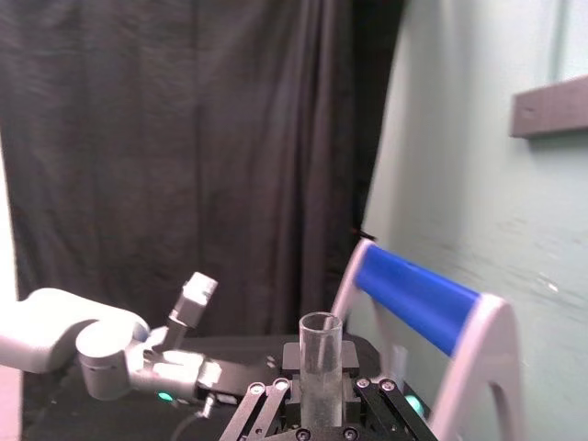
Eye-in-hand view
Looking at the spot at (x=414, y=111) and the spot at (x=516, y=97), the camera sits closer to the spot at (x=516, y=97).
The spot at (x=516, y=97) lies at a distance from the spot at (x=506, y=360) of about 23.8 inches.
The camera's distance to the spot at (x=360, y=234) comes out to 49.8 inches.
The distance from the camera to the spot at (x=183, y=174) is 48.8 inches.
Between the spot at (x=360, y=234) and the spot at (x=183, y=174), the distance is 25.5 inches.
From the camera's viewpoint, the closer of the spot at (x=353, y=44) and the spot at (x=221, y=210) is the spot at (x=353, y=44).
